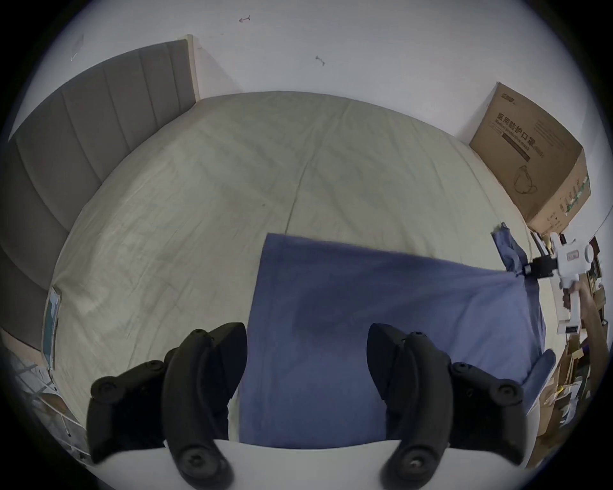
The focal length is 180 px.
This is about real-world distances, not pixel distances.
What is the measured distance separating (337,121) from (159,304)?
53.0 cm

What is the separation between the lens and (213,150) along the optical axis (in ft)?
0.954

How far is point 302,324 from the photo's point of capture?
0.152 m

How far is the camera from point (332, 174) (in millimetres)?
269

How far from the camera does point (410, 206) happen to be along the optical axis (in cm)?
25.1

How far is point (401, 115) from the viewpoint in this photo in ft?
1.918

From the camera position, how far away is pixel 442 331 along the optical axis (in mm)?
154

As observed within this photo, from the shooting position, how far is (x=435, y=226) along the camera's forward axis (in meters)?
0.236

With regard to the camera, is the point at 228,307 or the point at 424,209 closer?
the point at 228,307

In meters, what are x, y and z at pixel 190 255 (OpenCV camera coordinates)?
(-0.130, 0.011, 0.176)

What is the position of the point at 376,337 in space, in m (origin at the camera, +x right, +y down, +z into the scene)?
(0.042, 0.056, 0.097)

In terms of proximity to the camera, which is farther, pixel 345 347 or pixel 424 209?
pixel 424 209

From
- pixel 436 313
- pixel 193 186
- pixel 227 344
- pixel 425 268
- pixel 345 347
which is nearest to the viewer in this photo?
pixel 227 344

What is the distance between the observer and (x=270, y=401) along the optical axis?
11.3 cm

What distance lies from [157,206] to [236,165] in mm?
143

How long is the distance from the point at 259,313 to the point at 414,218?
0.241 metres

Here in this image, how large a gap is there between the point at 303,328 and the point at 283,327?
0.018 m

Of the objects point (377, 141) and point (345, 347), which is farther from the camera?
point (377, 141)

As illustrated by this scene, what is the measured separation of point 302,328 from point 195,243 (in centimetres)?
15.0

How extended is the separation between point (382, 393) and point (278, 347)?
0.311 ft

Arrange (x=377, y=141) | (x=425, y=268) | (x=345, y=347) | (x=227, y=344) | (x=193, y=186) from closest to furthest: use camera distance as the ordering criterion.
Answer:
(x=227, y=344), (x=345, y=347), (x=425, y=268), (x=193, y=186), (x=377, y=141)

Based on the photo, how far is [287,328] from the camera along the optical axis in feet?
0.489

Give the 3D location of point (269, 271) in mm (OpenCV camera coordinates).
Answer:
(-37, 26, 176)
